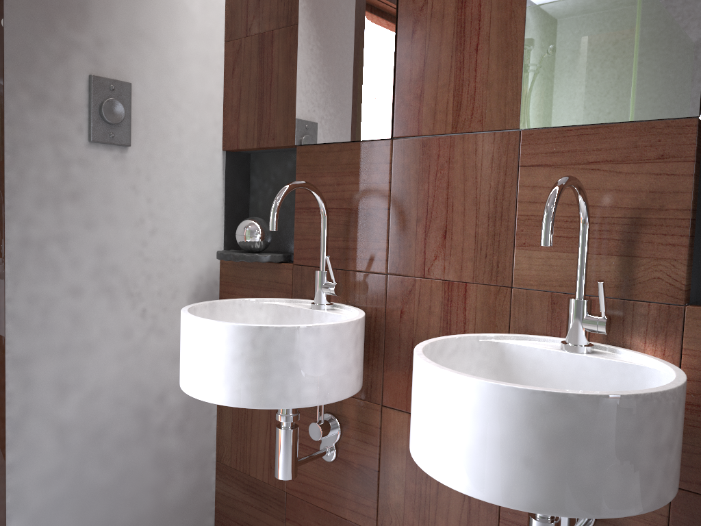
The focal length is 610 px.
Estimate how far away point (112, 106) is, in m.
1.521
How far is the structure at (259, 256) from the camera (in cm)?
174.1
